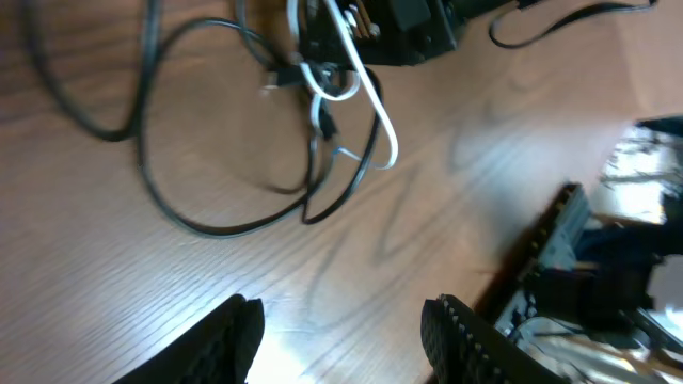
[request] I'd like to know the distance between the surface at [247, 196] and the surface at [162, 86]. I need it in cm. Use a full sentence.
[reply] The actual distance between the surface at [247, 196] and the surface at [162, 86] is close to 9.7 centimeters.
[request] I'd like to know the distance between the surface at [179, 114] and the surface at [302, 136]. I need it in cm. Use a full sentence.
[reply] The actual distance between the surface at [179, 114] and the surface at [302, 136] is close to 9.7 centimeters.
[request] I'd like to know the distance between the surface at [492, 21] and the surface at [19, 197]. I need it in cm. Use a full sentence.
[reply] The actual distance between the surface at [492, 21] and the surface at [19, 197] is close to 51.0 centimeters.
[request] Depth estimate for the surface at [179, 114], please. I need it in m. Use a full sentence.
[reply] Looking through the camera, the surface at [179, 114] is about 0.245 meters away.
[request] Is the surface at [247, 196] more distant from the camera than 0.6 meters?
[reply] nope
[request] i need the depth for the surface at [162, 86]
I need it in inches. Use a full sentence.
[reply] Along the camera's viewing axis, the surface at [162, 86] is 9.4 inches out.
